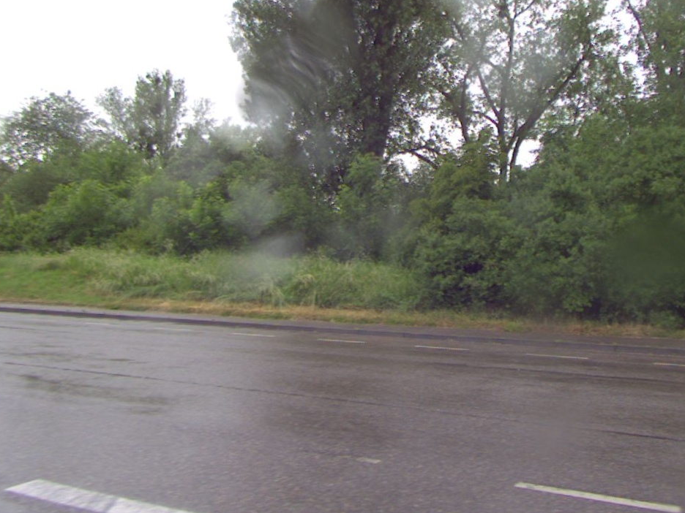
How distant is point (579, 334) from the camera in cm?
1340

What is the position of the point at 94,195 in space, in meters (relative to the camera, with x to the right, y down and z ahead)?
(-11.69, -2.78, 34.34)

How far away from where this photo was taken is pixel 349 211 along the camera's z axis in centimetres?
2319

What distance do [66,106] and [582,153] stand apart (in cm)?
4752

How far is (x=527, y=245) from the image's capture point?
1579 cm

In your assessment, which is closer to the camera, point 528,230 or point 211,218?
point 528,230

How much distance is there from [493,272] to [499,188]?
11.7ft

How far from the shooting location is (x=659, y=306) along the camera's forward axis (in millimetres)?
14451

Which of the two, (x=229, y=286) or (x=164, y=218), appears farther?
(x=164, y=218)

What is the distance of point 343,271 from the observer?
18.5m

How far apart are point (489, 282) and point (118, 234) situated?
63.7 feet

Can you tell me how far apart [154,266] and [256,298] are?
167 inches

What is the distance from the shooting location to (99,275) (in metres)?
21.6

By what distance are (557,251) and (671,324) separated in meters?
2.59

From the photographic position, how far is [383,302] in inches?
682

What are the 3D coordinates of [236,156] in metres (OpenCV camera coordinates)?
(-7.99, -7.29, 54.61)

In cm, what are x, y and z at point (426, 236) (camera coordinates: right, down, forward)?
(198, -45, 1695)

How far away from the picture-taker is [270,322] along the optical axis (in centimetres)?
1588

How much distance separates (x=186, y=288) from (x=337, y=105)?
41.7 ft

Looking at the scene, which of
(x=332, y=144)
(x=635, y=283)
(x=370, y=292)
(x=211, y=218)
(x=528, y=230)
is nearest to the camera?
(x=635, y=283)

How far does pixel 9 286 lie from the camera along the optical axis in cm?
2239

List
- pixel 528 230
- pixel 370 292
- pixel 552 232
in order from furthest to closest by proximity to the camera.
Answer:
pixel 370 292 → pixel 528 230 → pixel 552 232

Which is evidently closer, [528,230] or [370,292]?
[528,230]
